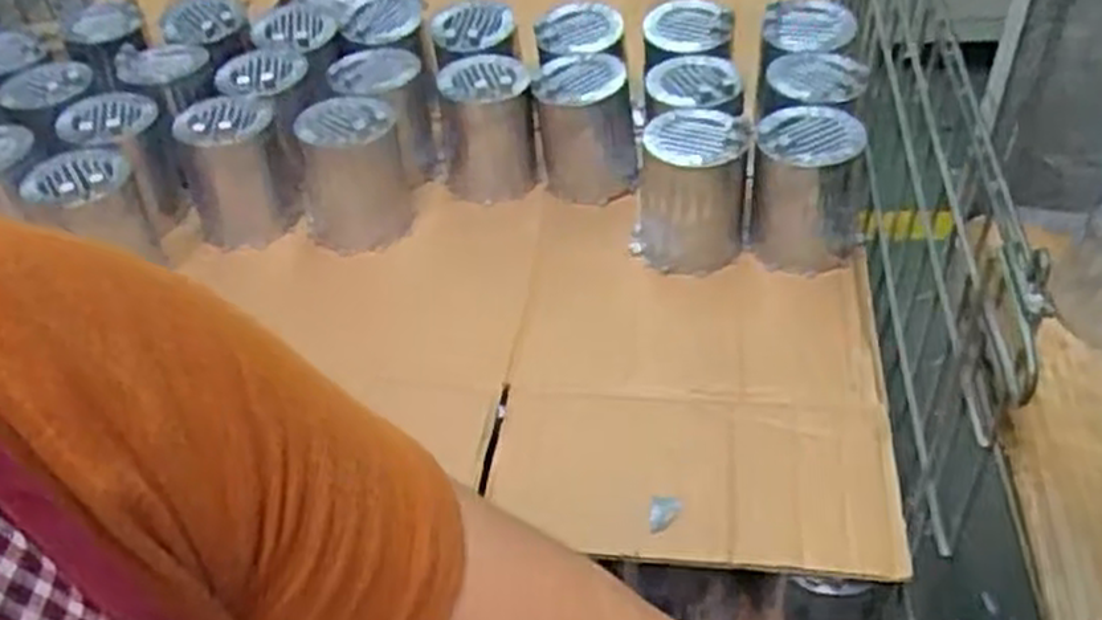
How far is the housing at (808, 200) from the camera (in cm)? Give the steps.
Opposite edges: (808, 106), (809, 274)
True size ≈ 14.3 cm
Size in the image = sqrt((809 - 808)^2 + (274 - 106)^2) = 168 px
Focal length ≈ 1020 px
Depth = focal length * true size / size in the image = 1020 * 14.3 / 168 = 86.8 cm
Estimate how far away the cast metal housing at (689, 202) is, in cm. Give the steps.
Opposite edges: (689, 109), (689, 273)
True size ≈ 14.1 cm
Size in the image = 273 - 109 = 164 px
Depth = focal length * true size / size in the image = 1020 * 14.1 / 164 = 87.7 cm
